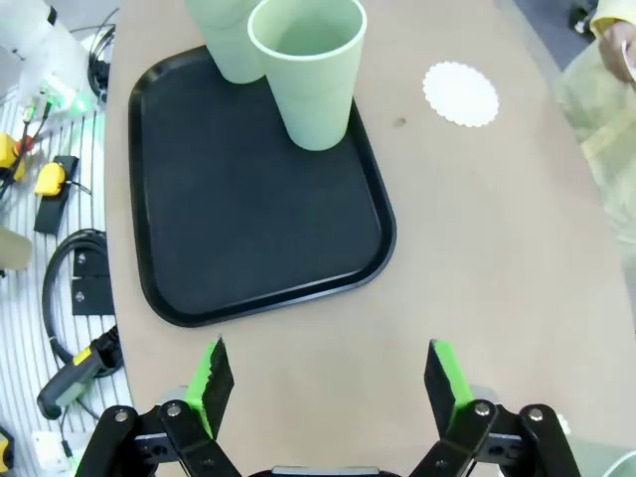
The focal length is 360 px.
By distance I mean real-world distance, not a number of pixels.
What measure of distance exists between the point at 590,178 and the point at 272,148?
1.298 ft

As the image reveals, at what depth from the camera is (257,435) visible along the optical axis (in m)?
0.320

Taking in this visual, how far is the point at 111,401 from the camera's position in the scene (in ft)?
1.537

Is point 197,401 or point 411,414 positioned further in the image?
point 411,414

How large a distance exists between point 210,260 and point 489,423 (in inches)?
12.39

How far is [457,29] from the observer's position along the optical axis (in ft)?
1.336

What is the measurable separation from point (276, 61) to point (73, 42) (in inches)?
23.23

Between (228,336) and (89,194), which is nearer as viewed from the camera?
(228,336)

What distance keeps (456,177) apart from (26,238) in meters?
0.724

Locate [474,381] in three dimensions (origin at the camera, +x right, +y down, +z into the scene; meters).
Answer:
(0.154, 0.131, 0.323)

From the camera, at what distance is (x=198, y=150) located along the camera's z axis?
1.243 feet

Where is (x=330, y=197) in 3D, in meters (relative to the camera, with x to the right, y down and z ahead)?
(0.010, -0.053, 0.361)

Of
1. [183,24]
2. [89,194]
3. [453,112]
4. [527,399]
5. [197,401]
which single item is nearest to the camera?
[197,401]

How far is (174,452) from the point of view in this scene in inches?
3.59

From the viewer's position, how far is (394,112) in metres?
0.382

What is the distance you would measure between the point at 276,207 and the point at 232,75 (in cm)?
17.2

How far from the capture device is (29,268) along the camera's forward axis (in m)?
0.517

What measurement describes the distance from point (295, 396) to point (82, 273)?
41.0cm

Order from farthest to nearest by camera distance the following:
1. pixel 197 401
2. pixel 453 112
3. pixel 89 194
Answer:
pixel 89 194 → pixel 453 112 → pixel 197 401

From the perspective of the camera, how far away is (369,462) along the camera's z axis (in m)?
0.311

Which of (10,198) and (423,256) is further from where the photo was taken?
(10,198)

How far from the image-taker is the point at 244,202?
364 mm

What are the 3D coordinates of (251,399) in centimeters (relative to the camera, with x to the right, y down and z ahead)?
(-6.7, 14.6, 32.8)
